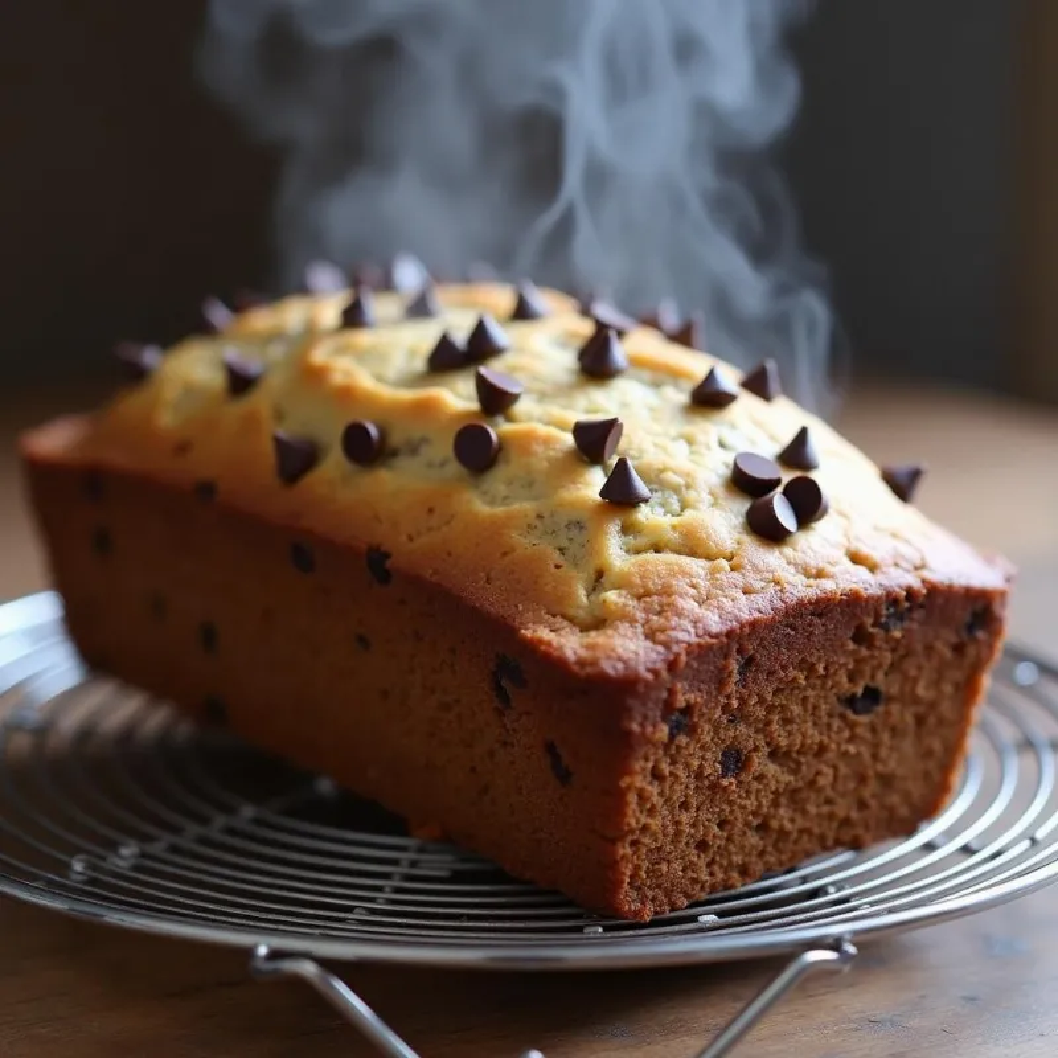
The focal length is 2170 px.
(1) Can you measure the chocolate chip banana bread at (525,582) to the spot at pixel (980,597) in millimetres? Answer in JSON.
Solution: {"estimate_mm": 93}
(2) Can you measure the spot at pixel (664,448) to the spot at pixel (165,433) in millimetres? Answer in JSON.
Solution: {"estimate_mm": 126}
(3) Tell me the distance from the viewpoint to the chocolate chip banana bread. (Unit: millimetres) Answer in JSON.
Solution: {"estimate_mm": 405}
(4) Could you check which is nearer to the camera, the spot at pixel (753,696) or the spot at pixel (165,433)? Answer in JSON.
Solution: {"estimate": "spot at pixel (753,696)"}
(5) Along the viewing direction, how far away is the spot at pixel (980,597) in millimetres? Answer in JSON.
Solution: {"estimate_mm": 428}
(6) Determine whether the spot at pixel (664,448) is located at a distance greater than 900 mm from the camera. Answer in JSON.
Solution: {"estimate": false}
